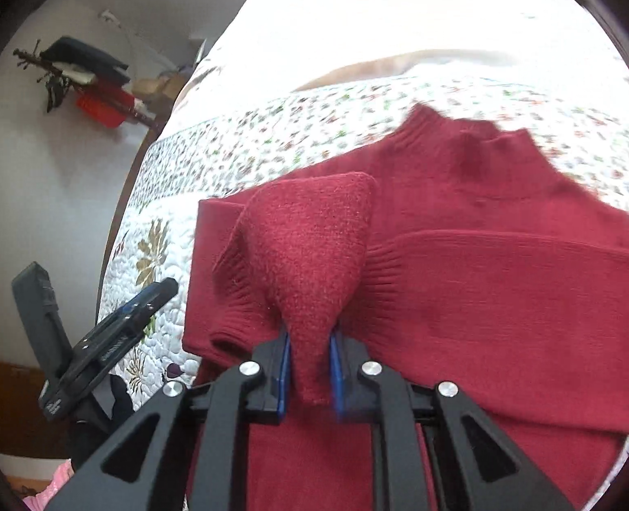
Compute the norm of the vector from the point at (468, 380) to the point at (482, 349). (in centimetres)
2.4cm.
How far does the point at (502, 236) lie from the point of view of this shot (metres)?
0.150m.
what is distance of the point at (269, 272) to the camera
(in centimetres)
12.5cm.
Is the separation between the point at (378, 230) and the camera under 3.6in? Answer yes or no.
No.
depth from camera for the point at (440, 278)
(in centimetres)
16.6cm.
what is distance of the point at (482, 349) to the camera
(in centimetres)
13.8cm.
